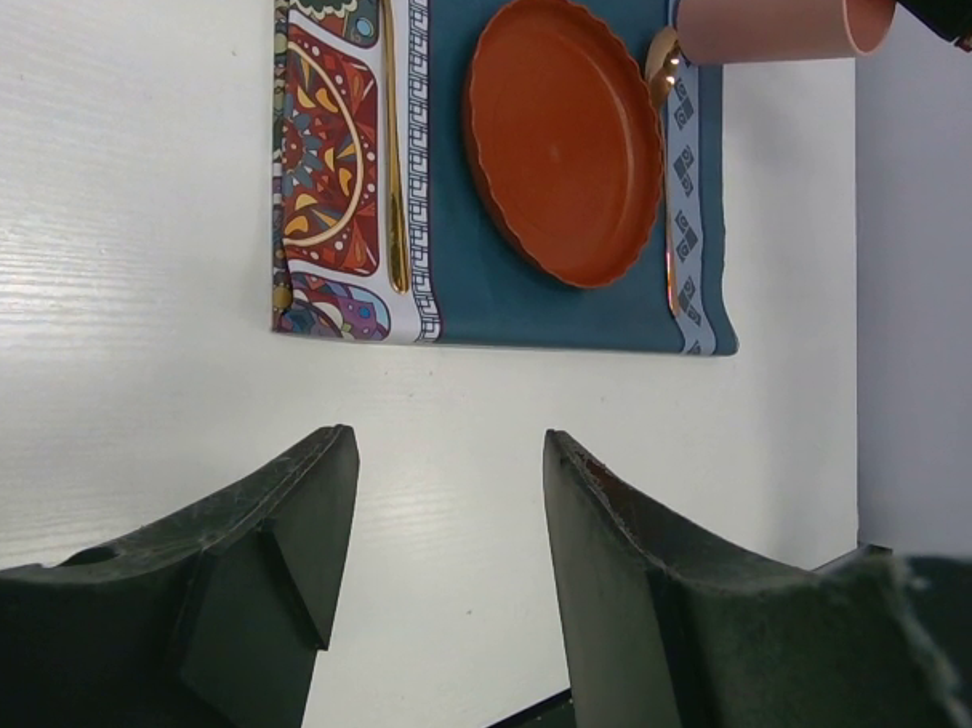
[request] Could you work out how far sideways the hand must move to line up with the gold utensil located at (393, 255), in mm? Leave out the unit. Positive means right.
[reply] -34
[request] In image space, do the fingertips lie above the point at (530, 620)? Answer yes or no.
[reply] yes
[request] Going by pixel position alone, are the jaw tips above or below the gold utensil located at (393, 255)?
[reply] below
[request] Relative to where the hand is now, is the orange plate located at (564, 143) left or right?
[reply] right
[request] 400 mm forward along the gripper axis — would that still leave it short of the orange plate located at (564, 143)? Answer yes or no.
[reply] no
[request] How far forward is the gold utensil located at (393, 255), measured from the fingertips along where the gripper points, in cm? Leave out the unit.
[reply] 15.8
